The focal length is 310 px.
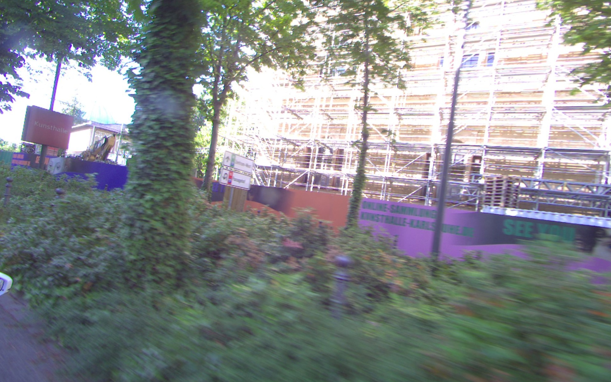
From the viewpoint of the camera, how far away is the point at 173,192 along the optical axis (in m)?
3.39

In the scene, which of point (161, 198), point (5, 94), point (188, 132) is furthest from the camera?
point (5, 94)

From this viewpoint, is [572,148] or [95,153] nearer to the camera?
[572,148]

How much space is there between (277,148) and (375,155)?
8035 millimetres

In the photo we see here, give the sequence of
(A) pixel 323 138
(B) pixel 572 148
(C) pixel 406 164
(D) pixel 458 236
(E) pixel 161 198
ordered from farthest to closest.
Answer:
(A) pixel 323 138 > (C) pixel 406 164 > (B) pixel 572 148 > (D) pixel 458 236 > (E) pixel 161 198

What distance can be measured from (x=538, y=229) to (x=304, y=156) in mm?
18240

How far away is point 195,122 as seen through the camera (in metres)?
3.86

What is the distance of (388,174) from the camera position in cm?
2100

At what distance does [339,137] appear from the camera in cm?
2291

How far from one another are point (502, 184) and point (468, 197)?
18.5ft

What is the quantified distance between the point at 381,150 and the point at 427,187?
3.81m

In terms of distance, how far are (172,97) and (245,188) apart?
759 cm

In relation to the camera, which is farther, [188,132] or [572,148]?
[572,148]

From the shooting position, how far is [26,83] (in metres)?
18.7

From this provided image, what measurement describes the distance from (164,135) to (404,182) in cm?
1816

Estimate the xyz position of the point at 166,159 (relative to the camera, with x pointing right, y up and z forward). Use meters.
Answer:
(-1.52, 0.41, 3.39)

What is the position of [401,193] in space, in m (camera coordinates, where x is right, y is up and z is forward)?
(6.17, 0.41, 20.59)

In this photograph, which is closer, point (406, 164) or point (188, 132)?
point (188, 132)

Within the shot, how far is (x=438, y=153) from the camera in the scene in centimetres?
1949

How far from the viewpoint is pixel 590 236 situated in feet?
22.5

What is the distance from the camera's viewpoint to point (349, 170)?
73.5 feet

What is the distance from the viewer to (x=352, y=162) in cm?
2232

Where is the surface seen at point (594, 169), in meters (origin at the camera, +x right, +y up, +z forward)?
(14.86, 1.51, 16.23)
